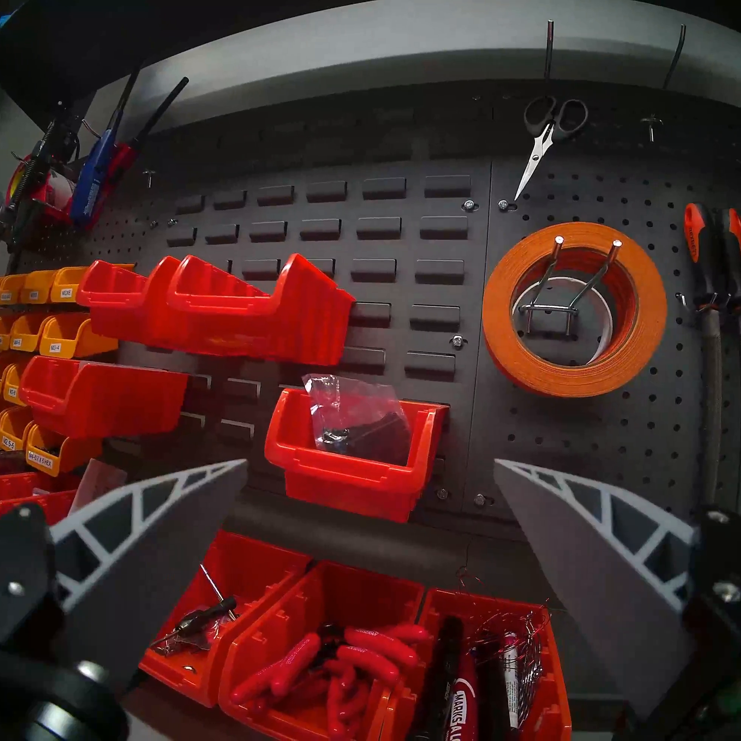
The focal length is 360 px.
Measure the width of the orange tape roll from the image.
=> 4.6 in
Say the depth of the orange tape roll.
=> 8.3 in
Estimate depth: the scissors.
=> 12.4 in
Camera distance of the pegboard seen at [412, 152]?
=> 16.1 in
